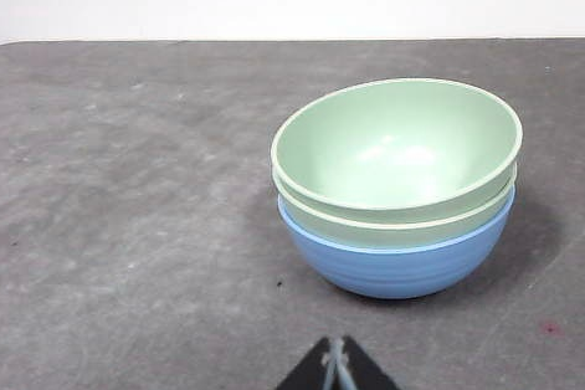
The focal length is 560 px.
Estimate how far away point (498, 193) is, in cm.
28.1
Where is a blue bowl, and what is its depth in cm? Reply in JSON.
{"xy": [408, 272], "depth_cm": 28.3}
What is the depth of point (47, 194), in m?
0.481
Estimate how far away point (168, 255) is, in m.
0.388
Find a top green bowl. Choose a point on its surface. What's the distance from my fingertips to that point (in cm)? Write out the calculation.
Where the fingertips would meet: at (336, 350), depth ≈ 13.4 cm
Top green bowl: at (394, 150), depth ≈ 36.2 cm
Forward = object depth − fingertip depth = 36.2 − 13.4 = 22.8 cm
Right of the fingertips ≈ 3.7 cm
Down from the fingertips ≈ -8.5 cm
Straight-line distance = √(forward² + right² + down²) = √(22.8² + 3.7² + (-8.5)²) = 24.6 cm
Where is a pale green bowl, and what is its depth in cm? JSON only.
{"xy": [342, 231], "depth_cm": 27.3}
